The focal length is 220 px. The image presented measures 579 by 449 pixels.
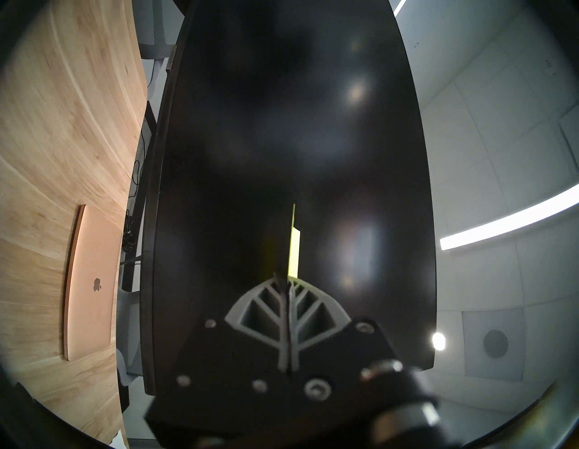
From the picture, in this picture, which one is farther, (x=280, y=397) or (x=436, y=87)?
(x=436, y=87)

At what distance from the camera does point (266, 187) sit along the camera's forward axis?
0.821ft

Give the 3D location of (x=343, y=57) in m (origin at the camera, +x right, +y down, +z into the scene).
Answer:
(0.084, -0.237, 0.295)

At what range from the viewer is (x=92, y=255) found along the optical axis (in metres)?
0.41

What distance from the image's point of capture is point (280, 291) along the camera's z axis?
95mm

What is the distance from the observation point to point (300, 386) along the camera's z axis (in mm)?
49

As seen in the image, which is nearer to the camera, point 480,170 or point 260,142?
point 260,142

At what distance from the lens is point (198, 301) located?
22.1 centimetres

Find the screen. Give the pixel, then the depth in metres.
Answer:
(281, 126), 0.264 metres

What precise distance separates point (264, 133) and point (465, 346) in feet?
7.68

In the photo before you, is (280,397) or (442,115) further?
(442,115)

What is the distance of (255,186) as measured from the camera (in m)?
0.25

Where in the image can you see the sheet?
(293, 248)

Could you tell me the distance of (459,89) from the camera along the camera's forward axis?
178.5cm

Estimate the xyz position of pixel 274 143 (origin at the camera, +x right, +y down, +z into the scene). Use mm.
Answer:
(-14, -91, 259)

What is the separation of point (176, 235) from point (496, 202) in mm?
2178

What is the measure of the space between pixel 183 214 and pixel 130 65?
0.57m

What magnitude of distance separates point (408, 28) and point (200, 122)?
216.3cm

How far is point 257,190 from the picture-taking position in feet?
0.81
